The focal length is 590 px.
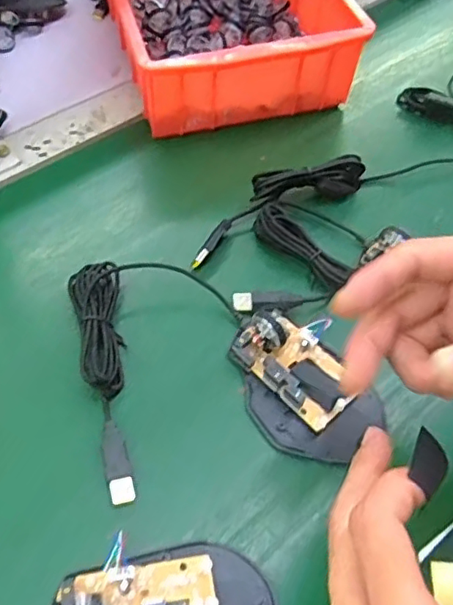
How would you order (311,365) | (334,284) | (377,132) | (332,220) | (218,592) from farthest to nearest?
1. (377,132)
2. (332,220)
3. (334,284)
4. (311,365)
5. (218,592)

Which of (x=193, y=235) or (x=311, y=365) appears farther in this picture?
(x=193, y=235)

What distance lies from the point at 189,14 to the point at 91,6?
132 mm

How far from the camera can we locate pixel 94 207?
47.3 centimetres

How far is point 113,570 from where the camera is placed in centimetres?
30.1

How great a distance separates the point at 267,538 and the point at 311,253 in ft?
0.633

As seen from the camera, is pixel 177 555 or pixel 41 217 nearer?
pixel 177 555

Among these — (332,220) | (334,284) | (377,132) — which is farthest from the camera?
(377,132)

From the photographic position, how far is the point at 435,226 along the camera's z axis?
0.480 meters

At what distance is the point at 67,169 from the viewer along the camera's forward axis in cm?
48.7

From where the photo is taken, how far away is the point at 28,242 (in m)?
0.470

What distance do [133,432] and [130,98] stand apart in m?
0.329

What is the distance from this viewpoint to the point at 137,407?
371 mm

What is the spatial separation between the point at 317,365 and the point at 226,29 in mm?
370

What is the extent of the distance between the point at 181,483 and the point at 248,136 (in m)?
0.313

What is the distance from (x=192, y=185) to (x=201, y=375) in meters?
0.183

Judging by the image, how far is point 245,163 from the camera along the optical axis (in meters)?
0.508

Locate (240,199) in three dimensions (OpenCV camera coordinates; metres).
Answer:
(0.012, -0.088, 0.493)

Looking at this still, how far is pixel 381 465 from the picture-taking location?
0.878 ft

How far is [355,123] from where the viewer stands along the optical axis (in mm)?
544

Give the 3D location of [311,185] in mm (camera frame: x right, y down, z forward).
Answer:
(67, -93, 464)

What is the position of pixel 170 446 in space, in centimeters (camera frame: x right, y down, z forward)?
(-3.5, 8.7, 36.2)
